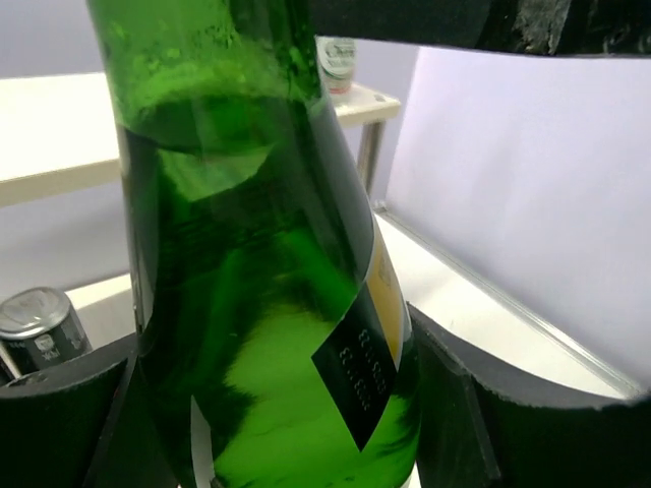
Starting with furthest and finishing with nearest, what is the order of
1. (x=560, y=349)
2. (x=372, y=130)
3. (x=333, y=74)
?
1. (x=560, y=349)
2. (x=372, y=130)
3. (x=333, y=74)

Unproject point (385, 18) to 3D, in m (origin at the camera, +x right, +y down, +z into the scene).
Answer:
(0.014, -0.053, 0.093)

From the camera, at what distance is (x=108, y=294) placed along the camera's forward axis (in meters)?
0.51

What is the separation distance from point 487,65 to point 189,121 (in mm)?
773

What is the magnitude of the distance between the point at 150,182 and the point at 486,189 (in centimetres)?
79.5

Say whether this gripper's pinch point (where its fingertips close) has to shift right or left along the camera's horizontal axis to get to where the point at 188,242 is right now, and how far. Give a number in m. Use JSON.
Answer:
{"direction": "left", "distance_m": 0.017}

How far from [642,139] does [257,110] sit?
68.6cm

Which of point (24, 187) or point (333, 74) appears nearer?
point (24, 187)

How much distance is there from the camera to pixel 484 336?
2.032 ft

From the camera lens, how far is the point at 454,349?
99 millimetres

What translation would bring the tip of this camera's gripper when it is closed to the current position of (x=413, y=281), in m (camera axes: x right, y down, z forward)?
(0.163, 0.043, 0.550)

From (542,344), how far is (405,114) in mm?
539

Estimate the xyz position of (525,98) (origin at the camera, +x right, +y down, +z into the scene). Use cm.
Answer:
(33.9, -25.0, 66.4)

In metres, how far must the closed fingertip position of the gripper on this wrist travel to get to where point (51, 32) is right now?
0.50

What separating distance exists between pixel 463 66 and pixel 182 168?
800mm

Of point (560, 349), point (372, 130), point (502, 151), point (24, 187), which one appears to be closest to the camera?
point (24, 187)

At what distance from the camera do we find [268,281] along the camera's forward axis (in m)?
0.07

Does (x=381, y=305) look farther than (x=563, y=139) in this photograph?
No

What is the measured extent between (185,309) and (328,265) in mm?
27

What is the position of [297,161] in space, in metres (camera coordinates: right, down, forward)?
(-0.004, -0.014, 0.068)

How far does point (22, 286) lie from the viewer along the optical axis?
580 mm

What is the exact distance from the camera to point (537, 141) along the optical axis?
2.196ft

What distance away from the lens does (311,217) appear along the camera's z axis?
0.233 feet

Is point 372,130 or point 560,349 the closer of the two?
point 372,130

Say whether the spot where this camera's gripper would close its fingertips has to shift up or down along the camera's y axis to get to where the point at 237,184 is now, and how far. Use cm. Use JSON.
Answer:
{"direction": "up", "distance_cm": 2.8}

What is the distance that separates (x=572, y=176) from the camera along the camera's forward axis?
25.22 inches

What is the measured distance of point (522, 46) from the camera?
9.1cm
